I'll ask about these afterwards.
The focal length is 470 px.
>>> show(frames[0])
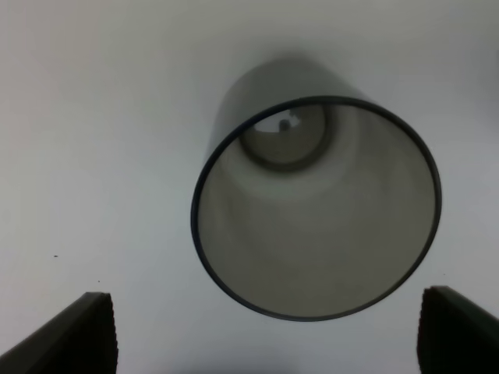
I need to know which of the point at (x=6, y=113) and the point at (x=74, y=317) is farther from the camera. The point at (x=6, y=113)
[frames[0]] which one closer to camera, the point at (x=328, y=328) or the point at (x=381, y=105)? The point at (x=381, y=105)
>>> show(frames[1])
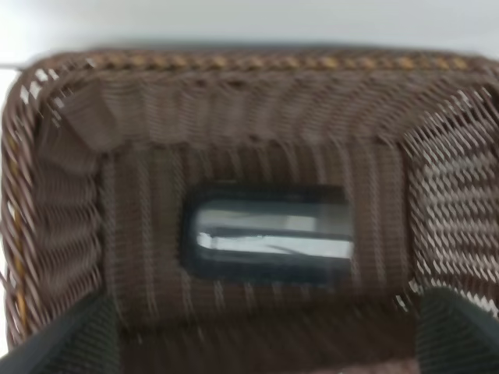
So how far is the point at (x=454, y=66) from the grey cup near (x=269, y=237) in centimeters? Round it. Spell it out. Fifteen centimetres
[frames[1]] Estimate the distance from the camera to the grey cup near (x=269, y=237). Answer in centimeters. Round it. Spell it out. Thirty centimetres
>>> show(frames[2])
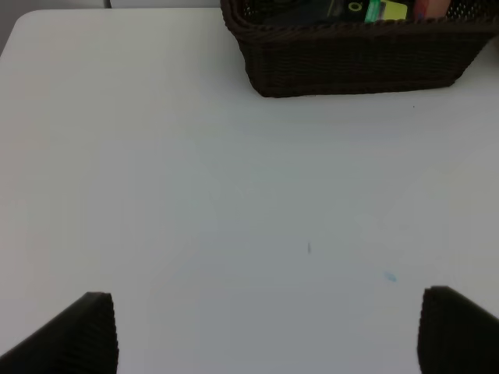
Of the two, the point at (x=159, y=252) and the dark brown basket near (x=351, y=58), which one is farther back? The dark brown basket near (x=351, y=58)
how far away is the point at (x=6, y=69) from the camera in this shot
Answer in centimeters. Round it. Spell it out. Fifty-six centimetres
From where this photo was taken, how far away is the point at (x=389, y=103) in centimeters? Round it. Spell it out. Fifty-four centimetres
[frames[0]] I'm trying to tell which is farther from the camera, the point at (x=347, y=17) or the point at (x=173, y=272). The point at (x=173, y=272)
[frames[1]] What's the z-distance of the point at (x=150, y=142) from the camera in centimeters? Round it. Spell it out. Thirty-two centimetres
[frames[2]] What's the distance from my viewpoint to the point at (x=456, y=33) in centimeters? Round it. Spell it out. Forty-six centimetres
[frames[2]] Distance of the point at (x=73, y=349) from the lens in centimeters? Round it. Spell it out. Ten centimetres
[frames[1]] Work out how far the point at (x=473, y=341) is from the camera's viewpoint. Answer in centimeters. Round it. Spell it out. Nine centimetres
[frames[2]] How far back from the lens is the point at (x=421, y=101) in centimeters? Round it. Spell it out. Fifty-four centimetres
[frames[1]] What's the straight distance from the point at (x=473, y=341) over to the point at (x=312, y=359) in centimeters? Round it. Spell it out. Twenty-one centimetres
